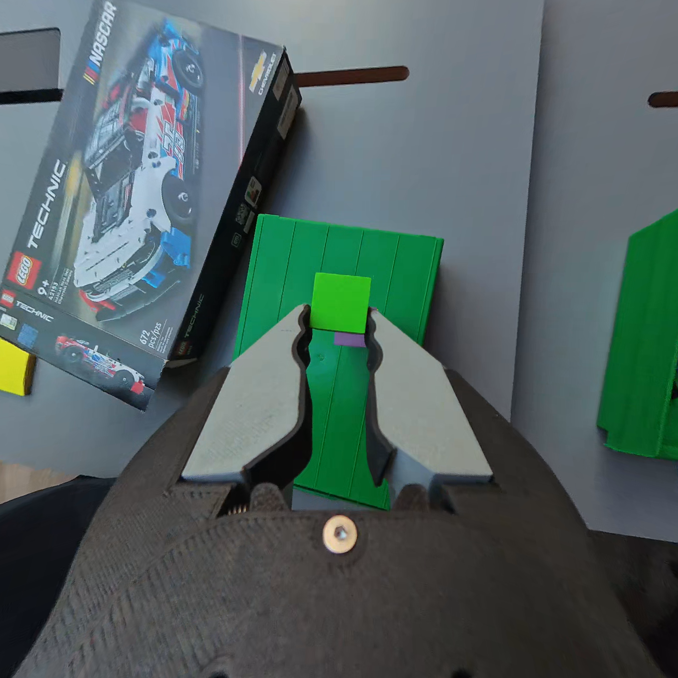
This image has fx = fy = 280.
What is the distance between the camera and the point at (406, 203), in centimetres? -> 36.9 cm
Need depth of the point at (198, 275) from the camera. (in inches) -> 13.2 in
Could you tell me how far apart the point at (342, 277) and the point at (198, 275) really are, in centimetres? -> 27.2 cm
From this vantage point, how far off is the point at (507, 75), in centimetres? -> 34.9 cm
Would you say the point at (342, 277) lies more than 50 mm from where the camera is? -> yes
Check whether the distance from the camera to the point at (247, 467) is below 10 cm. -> yes
